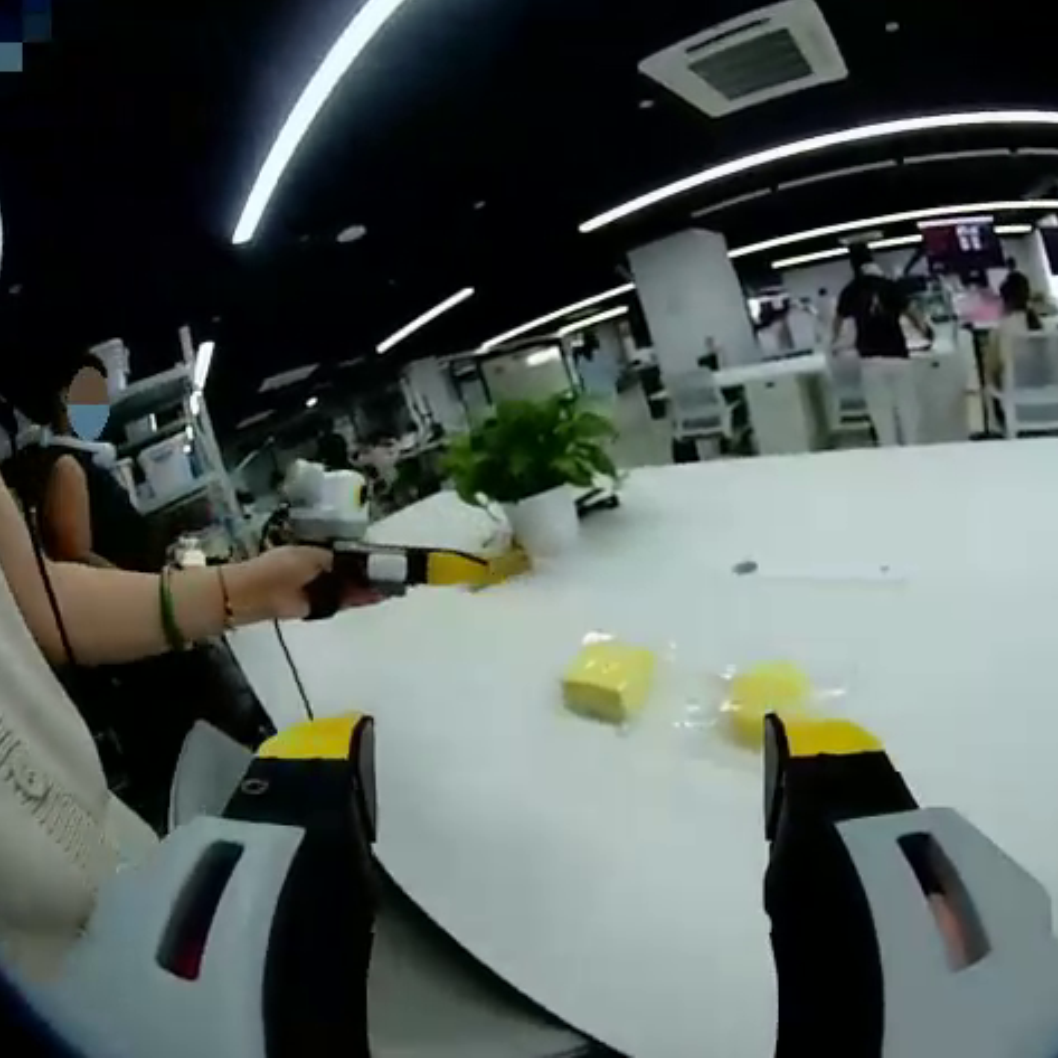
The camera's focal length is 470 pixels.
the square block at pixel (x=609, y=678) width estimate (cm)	8.9
